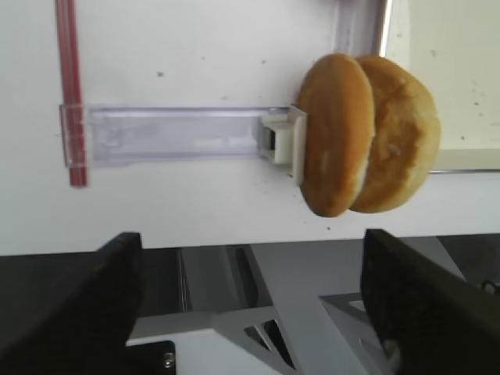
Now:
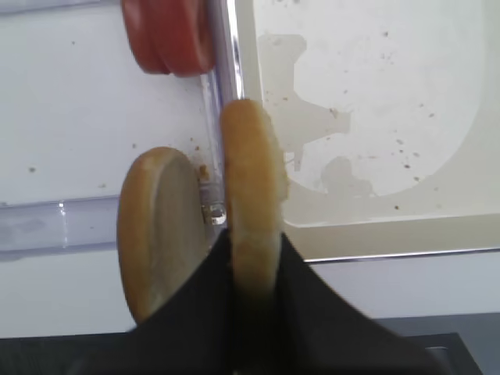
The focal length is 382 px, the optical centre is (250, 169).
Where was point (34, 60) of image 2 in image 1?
out of view
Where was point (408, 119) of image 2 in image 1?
[484, 64]
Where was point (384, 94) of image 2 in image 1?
[471, 42]
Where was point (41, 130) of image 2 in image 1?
[181, 36]
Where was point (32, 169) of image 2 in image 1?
[160, 74]
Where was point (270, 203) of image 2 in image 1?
moved
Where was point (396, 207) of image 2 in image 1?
[462, 138]
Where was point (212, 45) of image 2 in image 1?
out of view
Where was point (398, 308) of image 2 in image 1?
[445, 227]
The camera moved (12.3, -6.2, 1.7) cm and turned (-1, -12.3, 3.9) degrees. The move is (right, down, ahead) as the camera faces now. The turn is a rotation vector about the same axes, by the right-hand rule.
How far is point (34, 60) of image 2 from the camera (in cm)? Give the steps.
Same point in image 1: out of view, so can't triangulate
Depth by eye ~ 21.0 cm
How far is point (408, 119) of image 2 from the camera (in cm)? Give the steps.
Same point in image 1: (484, 64)
Lens distortion: small
Without the rotation = (484, 64) rotated by (1, 12.3, -3.9) degrees = (608, 15)
Shift in x = 608 - 408 = 200 px
Pixels from centre = 608 - 250 = 358 px
Depth = (focal length * move right - pixels from centre * move ahead) / shift = (382 * 12.3 - 358 * 1.7) / 200 = (4698.6 - 608.6) / 200 = 4090 / 200 = 20.4 cm
